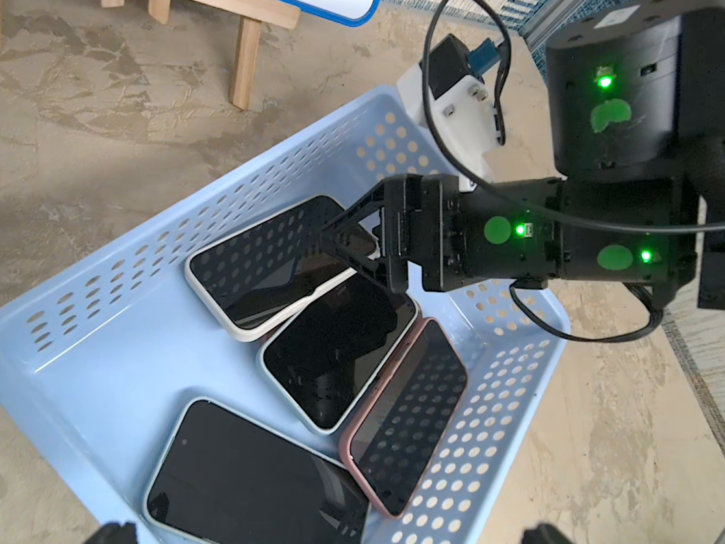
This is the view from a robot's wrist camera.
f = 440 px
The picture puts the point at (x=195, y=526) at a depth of 23.8 cm.
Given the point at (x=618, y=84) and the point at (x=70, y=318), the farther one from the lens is the point at (x=70, y=318).
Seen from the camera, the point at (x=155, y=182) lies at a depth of 31.5 cm.
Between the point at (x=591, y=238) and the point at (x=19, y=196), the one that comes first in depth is the point at (x=591, y=238).
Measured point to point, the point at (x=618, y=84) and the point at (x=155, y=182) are 28.5 cm apart.
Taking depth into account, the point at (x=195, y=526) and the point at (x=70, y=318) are 13.0 cm apart.
